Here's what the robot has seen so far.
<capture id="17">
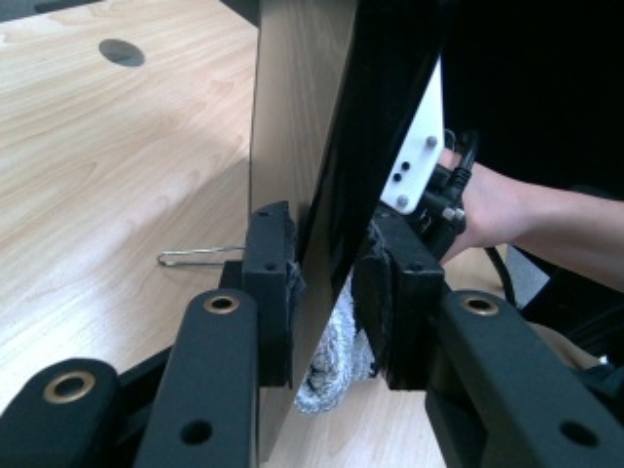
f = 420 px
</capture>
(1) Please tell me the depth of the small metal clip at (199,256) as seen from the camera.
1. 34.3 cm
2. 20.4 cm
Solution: 1. 34.3 cm
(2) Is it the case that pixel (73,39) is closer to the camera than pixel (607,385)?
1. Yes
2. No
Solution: 2. No
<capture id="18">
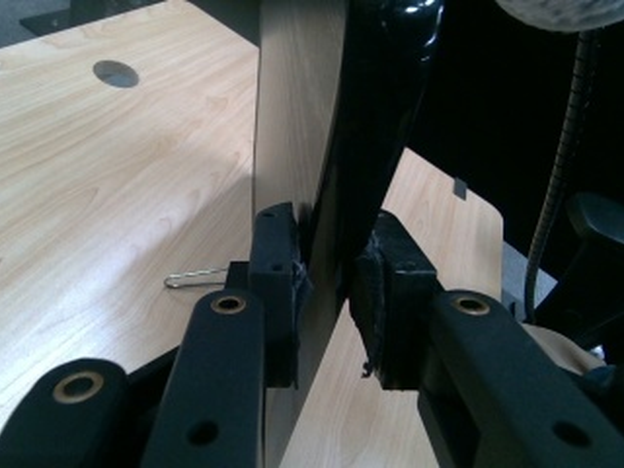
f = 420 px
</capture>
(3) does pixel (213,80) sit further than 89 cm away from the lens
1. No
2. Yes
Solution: 1. No
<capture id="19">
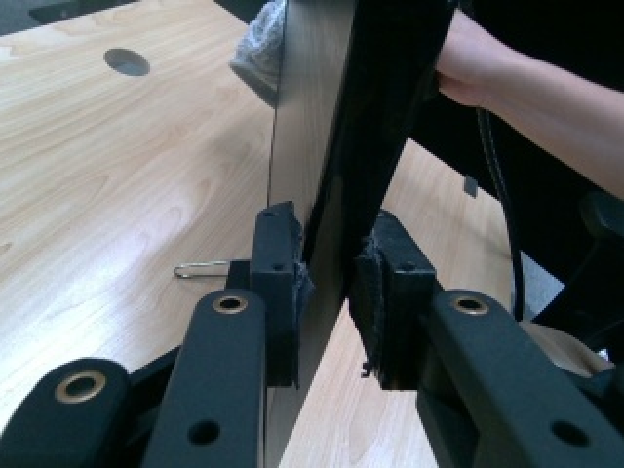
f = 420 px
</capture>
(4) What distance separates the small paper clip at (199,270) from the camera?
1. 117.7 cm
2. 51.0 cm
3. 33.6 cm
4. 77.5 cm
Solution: 3. 33.6 cm
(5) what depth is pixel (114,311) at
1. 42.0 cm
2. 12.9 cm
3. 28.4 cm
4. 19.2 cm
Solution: 3. 28.4 cm
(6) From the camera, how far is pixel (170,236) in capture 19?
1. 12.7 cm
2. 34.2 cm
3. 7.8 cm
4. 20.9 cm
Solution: 2. 34.2 cm
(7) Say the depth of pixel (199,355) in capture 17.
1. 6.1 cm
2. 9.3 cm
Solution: 1. 6.1 cm
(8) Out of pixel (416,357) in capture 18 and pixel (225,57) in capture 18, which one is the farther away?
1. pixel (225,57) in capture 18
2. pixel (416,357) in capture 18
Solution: 1. pixel (225,57) in capture 18
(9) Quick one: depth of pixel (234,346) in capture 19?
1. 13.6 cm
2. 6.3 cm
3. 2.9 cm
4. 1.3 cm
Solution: 2. 6.3 cm
